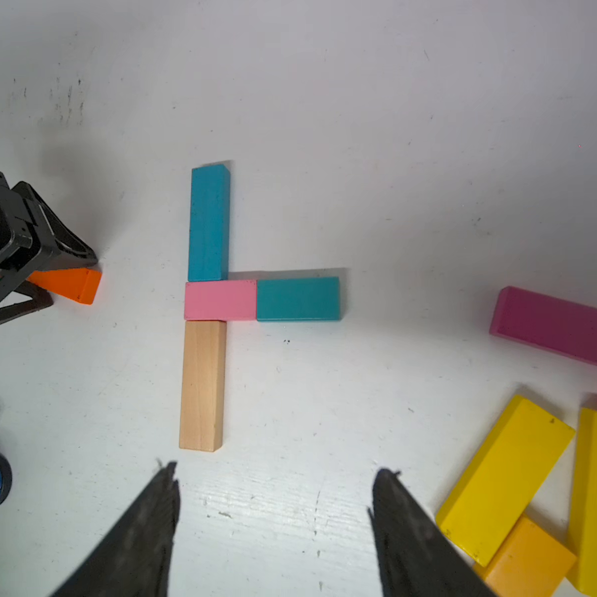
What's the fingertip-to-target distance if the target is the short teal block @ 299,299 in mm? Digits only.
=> 153
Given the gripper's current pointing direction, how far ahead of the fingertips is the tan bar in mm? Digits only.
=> 134
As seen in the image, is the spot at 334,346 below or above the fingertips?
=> above
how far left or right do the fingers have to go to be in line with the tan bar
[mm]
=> 53 left
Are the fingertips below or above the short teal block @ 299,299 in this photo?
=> below
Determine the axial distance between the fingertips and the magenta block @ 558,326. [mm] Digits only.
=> 108
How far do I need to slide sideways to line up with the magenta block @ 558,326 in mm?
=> 167 right
